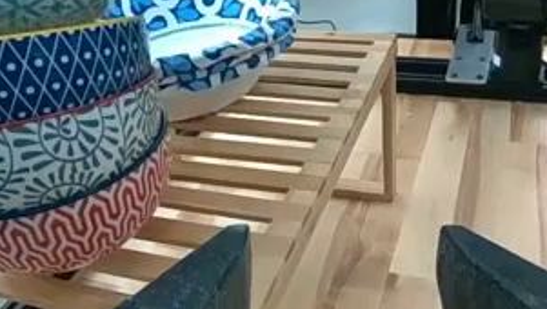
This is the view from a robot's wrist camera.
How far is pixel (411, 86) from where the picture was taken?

about 773 mm

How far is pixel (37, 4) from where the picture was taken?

about 220 mm

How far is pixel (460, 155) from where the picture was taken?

about 643 mm

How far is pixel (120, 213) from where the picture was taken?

about 266 mm

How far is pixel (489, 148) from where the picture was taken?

about 647 mm

